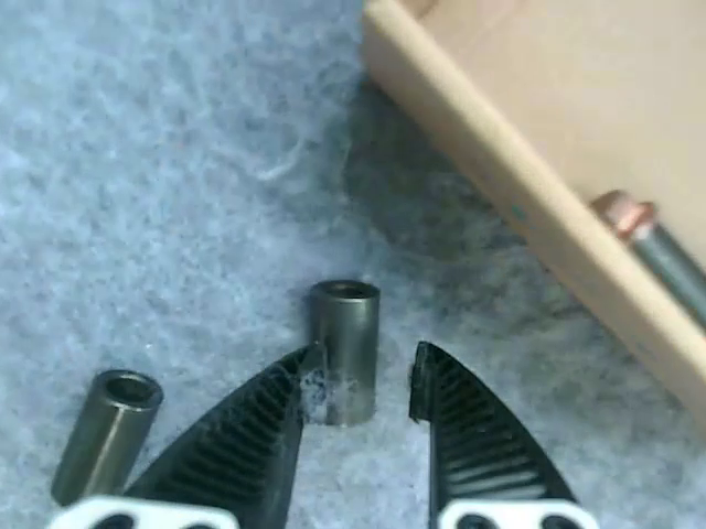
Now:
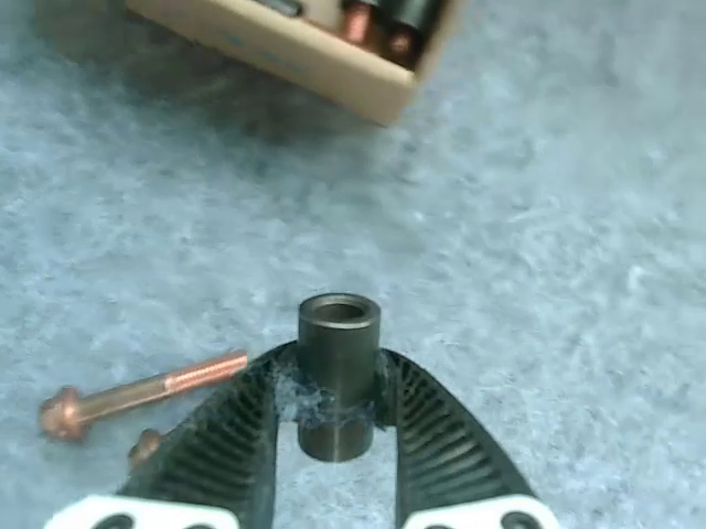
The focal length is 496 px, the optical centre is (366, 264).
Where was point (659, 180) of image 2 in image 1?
out of view
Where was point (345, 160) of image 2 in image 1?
[661, 473]
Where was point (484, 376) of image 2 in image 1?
out of view
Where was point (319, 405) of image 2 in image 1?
moved
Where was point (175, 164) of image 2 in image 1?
hidden
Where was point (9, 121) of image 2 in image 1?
[272, 272]
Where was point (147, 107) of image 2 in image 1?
[454, 322]
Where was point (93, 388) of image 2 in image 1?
out of view
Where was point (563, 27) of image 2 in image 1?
out of view
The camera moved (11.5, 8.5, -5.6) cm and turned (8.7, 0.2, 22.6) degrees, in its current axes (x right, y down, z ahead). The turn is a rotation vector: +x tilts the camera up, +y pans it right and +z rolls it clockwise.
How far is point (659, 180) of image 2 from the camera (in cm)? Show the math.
In image 1: out of view, so can't triangulate
Depth ≈ 20.0 cm
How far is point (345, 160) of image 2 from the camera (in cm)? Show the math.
In image 1: (661, 473)
Lens distortion: small
Without the rotation = (661, 473) rotated by (-8.7, -0.2, -22.6) degrees = (752, 424)
Shift in x = 752 − 345 = 407 px
Pixels from centre = 752 − 366 = 386 px
Depth = (focal length × move right − pixels from centre × move ahead) / shift = (496 × 11.5 − 386 × (-5.6)) / 407 = (5704 − (-2161.6)) / 407 = 7865.6 / 407 = 19.3 cm
